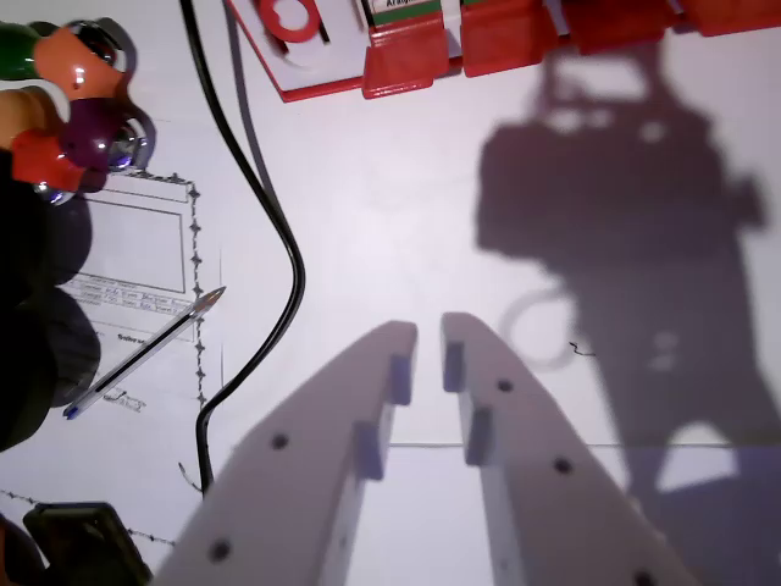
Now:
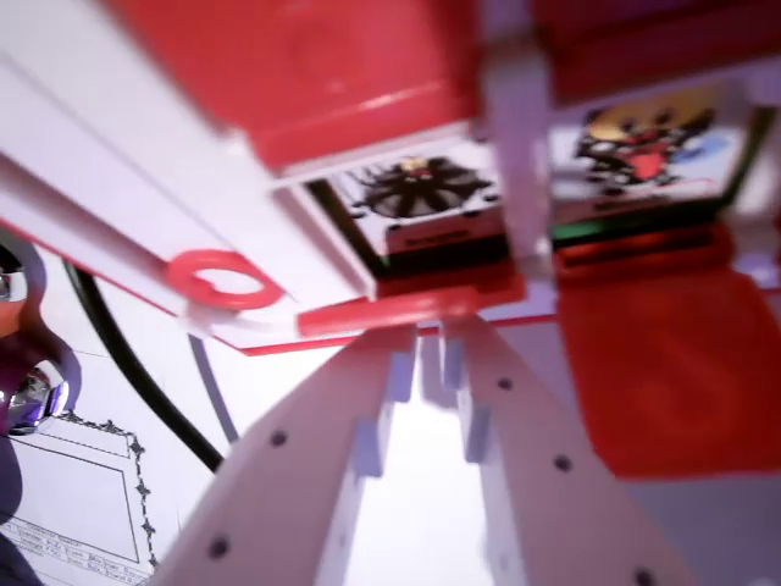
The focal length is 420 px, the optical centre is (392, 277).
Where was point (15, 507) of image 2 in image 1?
[81, 263]
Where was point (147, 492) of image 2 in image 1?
[198, 229]
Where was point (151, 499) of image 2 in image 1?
[201, 235]
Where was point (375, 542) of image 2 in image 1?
[356, 247]
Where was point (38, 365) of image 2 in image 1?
[128, 121]
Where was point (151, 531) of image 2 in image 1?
[198, 262]
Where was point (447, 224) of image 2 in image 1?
out of view
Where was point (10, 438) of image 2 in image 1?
[85, 197]
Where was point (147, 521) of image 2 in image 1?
[195, 254]
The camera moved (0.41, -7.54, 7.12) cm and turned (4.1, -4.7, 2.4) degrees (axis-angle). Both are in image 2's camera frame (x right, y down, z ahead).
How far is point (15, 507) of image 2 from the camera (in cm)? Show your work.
In image 1: (81, 263)
Lens distortion: small
Without the rotation = (81, 263) rotated by (-4.1, 4.7, -2.4) degrees = (131, 305)
Parallax in y = 305 - 507 = -202 px
Pixels from centre = 305 - 277 = 28 px
Depth = (focal length * move down - pixels from centre * move ahead) / parallax = (420 * (-7.54) - 28 * 7.12) / (-202) = (-3166.8 - 199.36) / (-202) = -3366.16 / (-202) = 16.7 cm
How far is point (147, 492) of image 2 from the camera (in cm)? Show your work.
In image 1: (198, 229)
Lens distortion: small
Without the rotation = (198, 229) rotated by (-4.1, 4.7, -2.4) degrees = (238, 267)
Parallax in y = 267 - 492 = -225 px
Pixels from centre = 267 - 277 = -10 px
Depth = (focal length * move down - pixels from centre * move ahead) / parallax = (420 * (-7.54) - (-10) * 7.12) / (-225) = (-3166.8 - (-71.2)) / (-225) = -3095.6 / (-225) = 13.8 cm
